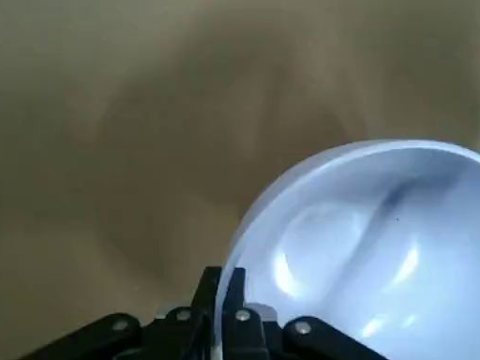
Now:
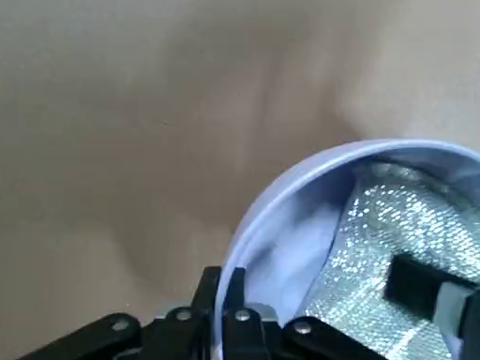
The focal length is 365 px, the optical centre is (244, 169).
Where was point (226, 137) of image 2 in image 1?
[230, 129]
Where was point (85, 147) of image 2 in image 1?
[96, 140]
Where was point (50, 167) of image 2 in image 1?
[62, 159]
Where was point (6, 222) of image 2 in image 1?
[21, 212]
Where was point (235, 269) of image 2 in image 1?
on the gripper
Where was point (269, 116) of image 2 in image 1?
[271, 109]
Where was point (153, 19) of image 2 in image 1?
[159, 17]
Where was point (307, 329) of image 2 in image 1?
on the gripper
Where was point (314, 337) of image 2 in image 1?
on the gripper
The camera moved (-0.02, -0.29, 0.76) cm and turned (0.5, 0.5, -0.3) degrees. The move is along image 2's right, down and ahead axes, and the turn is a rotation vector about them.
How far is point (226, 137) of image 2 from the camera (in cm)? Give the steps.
Match in image 1: (230, 129)
Lens distortion: small
Corrected for the turn = (230, 129) rotated by (-0.5, -0.5, 0.3) degrees = (227, 132)
Disparity in y = 132 - 137 = -5 px, too small to triangulate
Depth: about 17.4 cm
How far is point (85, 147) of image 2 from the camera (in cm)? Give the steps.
Match in image 1: (96, 140)
Lens distortion: small
Corrected for the turn = (96, 140) rotated by (-0.5, -0.5, 0.3) degrees = (93, 142)
Disparity in x = 93 - 85 = 8 px, too small to triangulate
Depth: about 16.1 cm
